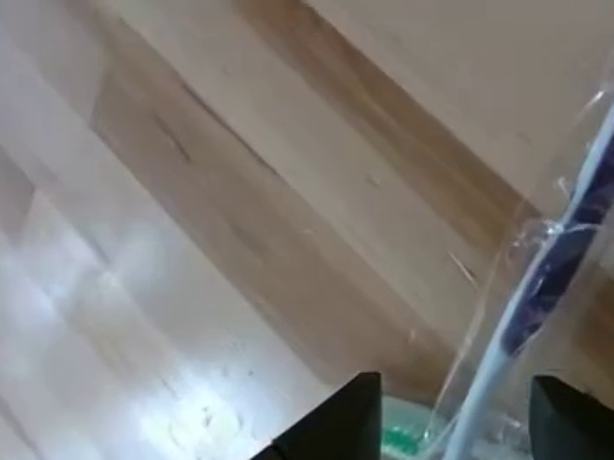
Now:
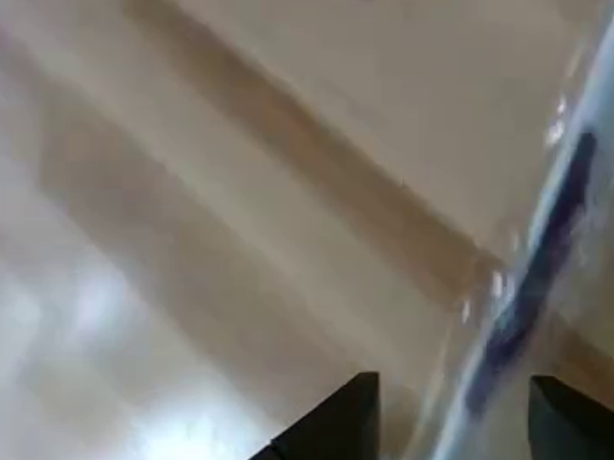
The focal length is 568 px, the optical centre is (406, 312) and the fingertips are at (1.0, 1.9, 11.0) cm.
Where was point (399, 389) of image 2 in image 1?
[436, 330]
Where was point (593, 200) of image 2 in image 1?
out of view
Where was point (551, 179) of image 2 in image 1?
[602, 130]
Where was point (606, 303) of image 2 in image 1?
out of view
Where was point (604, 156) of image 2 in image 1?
out of view
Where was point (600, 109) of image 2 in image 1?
out of view
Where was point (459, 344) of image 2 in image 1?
[498, 288]
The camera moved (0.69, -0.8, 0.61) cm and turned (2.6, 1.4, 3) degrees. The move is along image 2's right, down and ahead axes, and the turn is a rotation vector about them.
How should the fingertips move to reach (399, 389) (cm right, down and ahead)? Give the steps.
In image 1: (436, 330)
Lens distortion: small
Corrected for the turn = (436, 330) rotated by (-2.6, -1.4, -3) degrees = (424, 355)
Shift in y = 355 - 389 = -34 px
Pixels from centre = 355 - 312 = 43 px
Depth = (focal length × move down - pixels from centre × move ahead) / shift = (568 × (-0.8) - 43 × 0.61) / (-34) = (-454.4 - 26.23) / (-34) = -480.63 / (-34) = 14.1 cm
Right of the camera = (x - centre x) × depth / focal length = (399 - 406) × 14.1 / 568 = -0.2 cm
Down from the camera = (y - centre y) × depth / focal length = (389 - 312) × 14.1 / 568 = 1.9 cm
From the fingertips = (right, down, depth) - fingertips = (-0.2, 1.9, 14.1) - (1.0, 1.9, 11.0) = (-1.2, 0.0, 3.1) cm
Is that point where the fingertips would close? no
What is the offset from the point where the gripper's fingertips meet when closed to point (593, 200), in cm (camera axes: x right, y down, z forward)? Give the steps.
In image 1: out of view, so can't triangulate
Depth ≈ 11.7 cm
Right of the camera = (x - centre x) × depth / focal length = (593 - 406) × 11.7 / 568 = 3.9 cm
Down from the camera = (y - centre y) × depth / focal length = (200 - 312) × 11.7 / 568 = -2.3 cm
From the fingertips = (right, down, depth) - fingertips = (3.9, -2.3, 11.7) - (1.0, 1.9, 11.0) = (2.9, -4.2, 0.7) cm
Is that point where the fingertips would close? no
